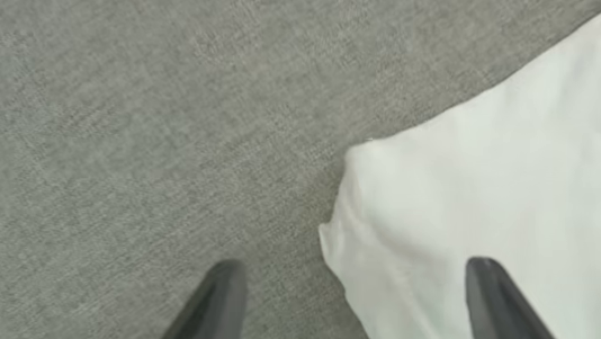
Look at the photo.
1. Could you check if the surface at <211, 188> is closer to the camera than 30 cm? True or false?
True
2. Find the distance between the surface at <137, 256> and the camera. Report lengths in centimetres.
Depth: 15.0 cm.
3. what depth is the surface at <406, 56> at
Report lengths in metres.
0.147 m from the camera.
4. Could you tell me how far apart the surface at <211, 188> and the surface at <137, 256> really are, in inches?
Just about 1.1 in.
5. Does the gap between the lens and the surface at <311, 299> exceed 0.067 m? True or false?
True
